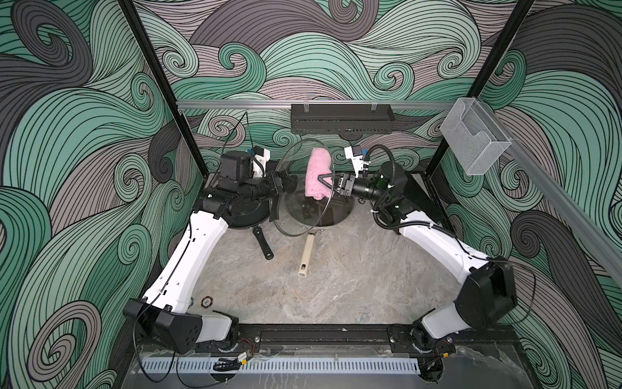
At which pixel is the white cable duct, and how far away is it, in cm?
(295, 365), 71.1 cm
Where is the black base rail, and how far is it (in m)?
(396, 337), 0.738 m
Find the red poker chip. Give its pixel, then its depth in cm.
(206, 301), 82.6 cm
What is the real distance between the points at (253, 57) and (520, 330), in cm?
127.6
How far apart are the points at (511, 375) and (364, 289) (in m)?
0.464
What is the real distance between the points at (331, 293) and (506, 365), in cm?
54.5
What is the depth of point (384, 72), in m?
0.892
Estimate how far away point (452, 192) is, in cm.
109.2
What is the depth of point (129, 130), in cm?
74.9
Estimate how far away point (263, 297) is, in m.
0.839
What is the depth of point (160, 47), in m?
0.828
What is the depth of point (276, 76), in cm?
90.7
